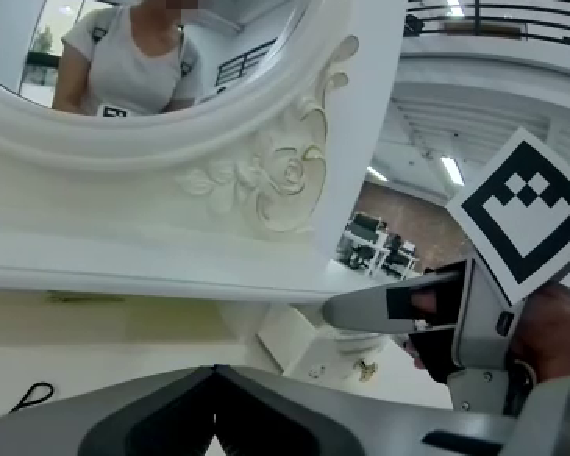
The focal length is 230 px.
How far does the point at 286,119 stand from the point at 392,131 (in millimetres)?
4082

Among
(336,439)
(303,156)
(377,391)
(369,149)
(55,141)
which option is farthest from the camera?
(369,149)

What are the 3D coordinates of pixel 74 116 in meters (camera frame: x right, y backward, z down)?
(-0.169, -0.139, -0.102)

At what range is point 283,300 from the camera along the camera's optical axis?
0.204 metres

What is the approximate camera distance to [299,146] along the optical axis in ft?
1.054

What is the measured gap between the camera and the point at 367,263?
4998 millimetres

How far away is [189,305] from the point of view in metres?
0.268

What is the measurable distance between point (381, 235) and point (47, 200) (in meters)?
5.071

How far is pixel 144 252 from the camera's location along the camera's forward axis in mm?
164

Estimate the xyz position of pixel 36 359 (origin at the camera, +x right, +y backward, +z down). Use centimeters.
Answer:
(-18.1, -9.8, 10.2)

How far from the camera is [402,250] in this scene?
497.5 cm

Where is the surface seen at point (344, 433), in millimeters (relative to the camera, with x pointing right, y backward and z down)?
(20, -53, 54)

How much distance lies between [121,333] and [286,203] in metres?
0.262

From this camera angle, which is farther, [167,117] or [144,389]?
[167,117]

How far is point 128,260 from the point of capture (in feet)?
0.462

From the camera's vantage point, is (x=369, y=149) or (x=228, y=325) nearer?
(x=228, y=325)

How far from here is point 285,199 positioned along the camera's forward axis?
32.9 cm

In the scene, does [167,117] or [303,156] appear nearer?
[167,117]

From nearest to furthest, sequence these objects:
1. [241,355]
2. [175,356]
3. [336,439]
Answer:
[336,439], [175,356], [241,355]

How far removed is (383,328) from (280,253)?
176mm

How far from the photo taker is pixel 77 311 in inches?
6.51

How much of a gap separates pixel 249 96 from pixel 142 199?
6.17 inches
